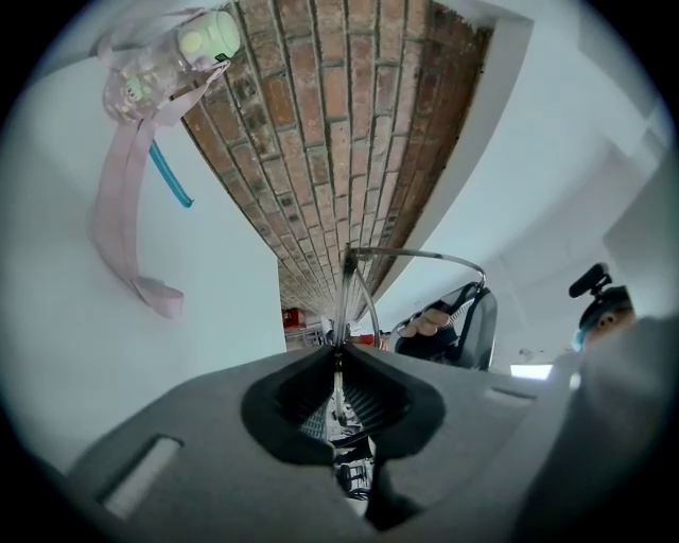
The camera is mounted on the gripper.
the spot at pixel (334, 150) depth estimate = 37.1 cm
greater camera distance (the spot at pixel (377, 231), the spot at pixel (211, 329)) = The spot at pixel (377, 231)
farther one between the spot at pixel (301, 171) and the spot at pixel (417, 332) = The spot at pixel (301, 171)
